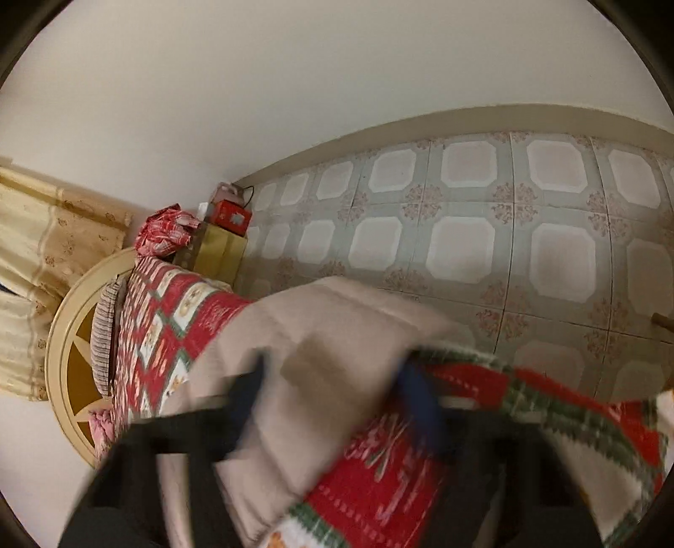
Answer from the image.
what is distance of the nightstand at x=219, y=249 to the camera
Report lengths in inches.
Close to 51.9in.
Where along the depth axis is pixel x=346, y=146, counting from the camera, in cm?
Roughly 96.1cm.
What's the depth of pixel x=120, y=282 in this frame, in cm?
The camera is 94.2cm from pixel x=120, y=282.
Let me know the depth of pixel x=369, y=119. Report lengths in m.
Depth: 0.763m.
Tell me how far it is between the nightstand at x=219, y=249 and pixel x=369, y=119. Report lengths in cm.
100.3cm or so.
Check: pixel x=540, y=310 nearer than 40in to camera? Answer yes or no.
yes
